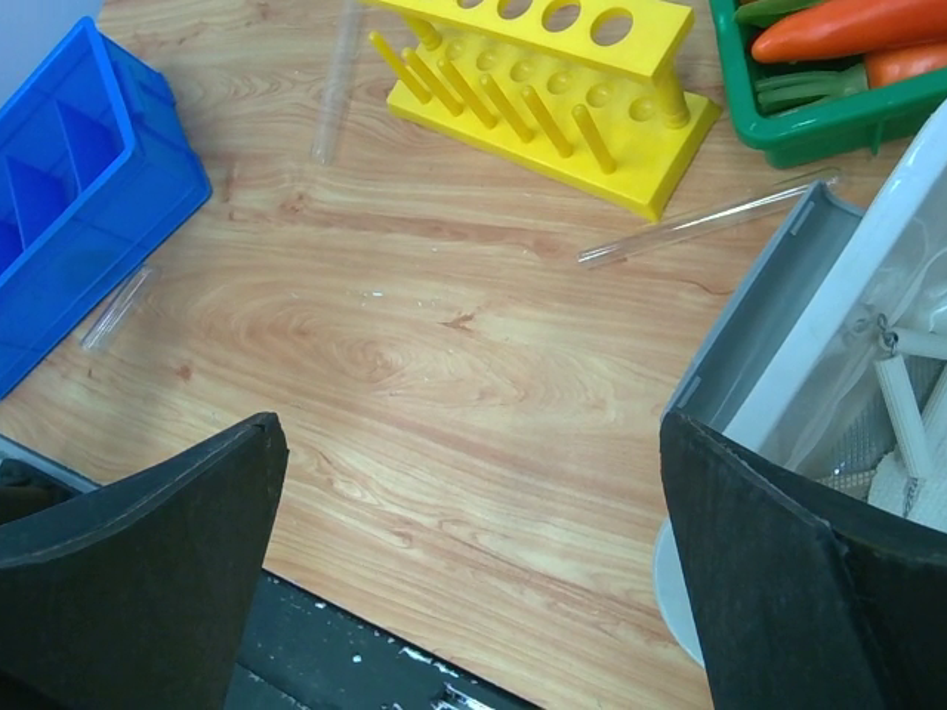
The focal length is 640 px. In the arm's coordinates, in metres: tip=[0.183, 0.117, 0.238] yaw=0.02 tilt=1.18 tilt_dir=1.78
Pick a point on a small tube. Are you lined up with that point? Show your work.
Small tube: at (890, 369)
Going straight down, the gripper lands at: (645, 482)
Error right in the image ~ 0.115 m
Error up in the image ~ 0.038 m
Image right, in the arm's axes = (cos(yaw), sin(yaw)) = (cos(0.02), sin(0.02)) = (1.000, 0.020)
Image up, in the arm's axes = (-sin(yaw), cos(yaw)) = (-0.020, 1.000)
Move = error right * image right + error up * image up = 0.115 * (1.000, 0.020) + 0.038 * (-0.020, 1.000) = (0.114, 0.040) m
Target = tip + move = (0.183, 0.117) + (0.114, 0.040) = (0.297, 0.157) m
Length of the move = sqrt(0.114**2 + 0.040**2) = 0.121 m
Lined up (within 0.02 m)? 0.121 >= 0.02, so no
